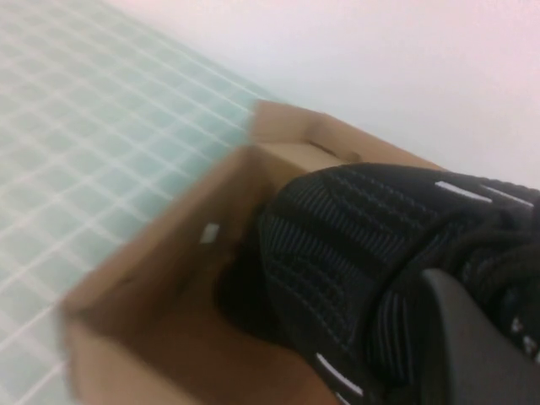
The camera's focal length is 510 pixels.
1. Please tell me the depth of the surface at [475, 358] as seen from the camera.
approximately 0.047 m
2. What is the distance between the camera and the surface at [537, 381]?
approximately 0.048 m
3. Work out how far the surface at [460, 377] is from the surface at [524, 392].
approximately 0.006 m
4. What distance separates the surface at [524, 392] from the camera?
approximately 0.048 m
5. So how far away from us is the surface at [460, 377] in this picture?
approximately 0.047 m
